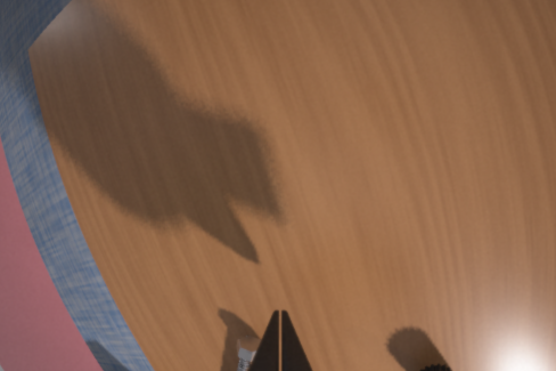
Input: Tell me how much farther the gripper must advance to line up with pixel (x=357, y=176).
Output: about 1.1 in
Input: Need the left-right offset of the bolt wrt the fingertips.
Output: 0.7 in to the left
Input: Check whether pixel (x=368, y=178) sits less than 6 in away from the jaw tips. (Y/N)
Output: Y
